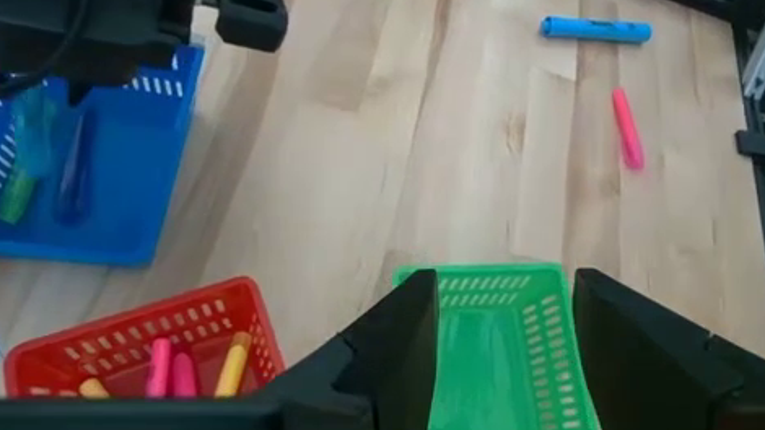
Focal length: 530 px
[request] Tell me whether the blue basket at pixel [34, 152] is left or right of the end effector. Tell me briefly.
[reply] Pretty sure it's left.
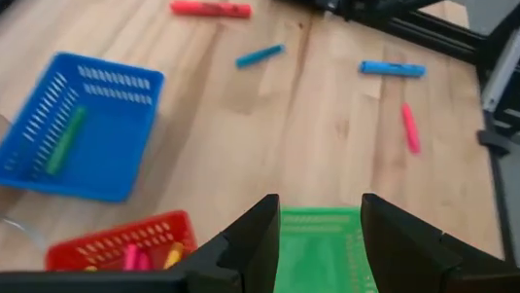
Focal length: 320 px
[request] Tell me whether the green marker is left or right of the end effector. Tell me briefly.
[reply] Pretty sure it's left.
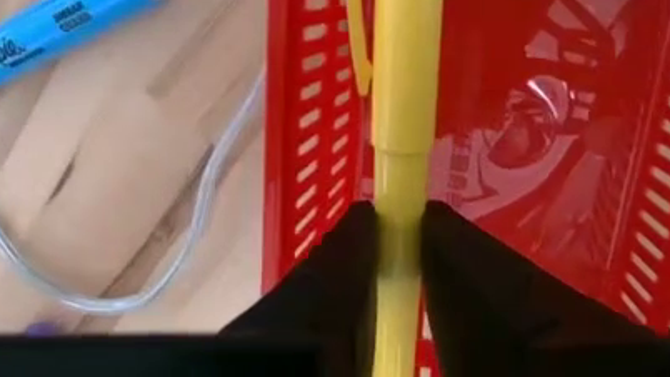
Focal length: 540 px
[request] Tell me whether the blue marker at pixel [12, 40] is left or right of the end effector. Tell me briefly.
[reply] Pretty sure it's left.
